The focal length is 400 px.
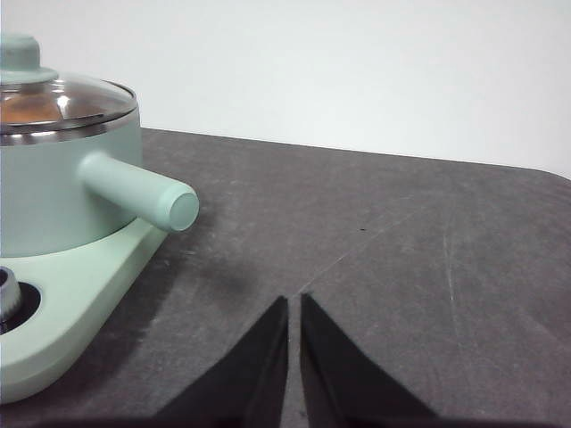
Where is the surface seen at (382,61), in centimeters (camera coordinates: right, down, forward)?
(14.7, -24.8, 66.4)

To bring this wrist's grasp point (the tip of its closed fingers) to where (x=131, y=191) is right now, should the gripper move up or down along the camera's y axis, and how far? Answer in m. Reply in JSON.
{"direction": "up", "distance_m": 0.043}

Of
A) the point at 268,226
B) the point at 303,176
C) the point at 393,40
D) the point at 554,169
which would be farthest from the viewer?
the point at 554,169

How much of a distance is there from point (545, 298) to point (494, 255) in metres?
0.07

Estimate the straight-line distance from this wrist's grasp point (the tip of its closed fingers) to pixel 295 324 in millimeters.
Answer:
209

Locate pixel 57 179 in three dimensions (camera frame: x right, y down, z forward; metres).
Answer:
(-0.154, -0.022, 0.265)

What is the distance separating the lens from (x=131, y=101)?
12.50 inches

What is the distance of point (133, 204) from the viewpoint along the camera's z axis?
0.25 meters

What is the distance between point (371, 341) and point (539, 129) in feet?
1.88

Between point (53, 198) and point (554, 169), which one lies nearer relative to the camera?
point (53, 198)

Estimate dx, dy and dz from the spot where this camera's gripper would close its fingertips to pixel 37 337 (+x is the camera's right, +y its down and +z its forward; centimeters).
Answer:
(-13.8, 3.8, 9.4)

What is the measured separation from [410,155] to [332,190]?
9.32 inches

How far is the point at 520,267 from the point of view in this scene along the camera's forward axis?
0.43 m

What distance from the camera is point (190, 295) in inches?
13.53

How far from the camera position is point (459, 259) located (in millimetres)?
433

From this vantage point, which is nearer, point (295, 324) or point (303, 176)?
point (295, 324)

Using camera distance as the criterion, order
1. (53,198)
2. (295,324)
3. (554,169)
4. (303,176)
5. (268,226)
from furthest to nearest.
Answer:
(554,169) > (303,176) > (268,226) > (295,324) > (53,198)

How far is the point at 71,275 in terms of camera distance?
0.27 m

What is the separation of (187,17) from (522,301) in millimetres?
625

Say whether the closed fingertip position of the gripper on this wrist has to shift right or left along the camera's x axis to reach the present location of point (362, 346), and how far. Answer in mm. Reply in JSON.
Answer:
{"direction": "right", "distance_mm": 53}

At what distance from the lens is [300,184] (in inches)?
22.78

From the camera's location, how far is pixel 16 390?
8.31 inches

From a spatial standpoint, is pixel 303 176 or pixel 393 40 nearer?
pixel 303 176

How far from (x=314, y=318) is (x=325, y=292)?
26.6 cm

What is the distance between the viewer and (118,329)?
0.993ft

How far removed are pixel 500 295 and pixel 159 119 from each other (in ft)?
2.04

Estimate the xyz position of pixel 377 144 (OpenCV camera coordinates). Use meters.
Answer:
(0.153, -0.124, 0.724)
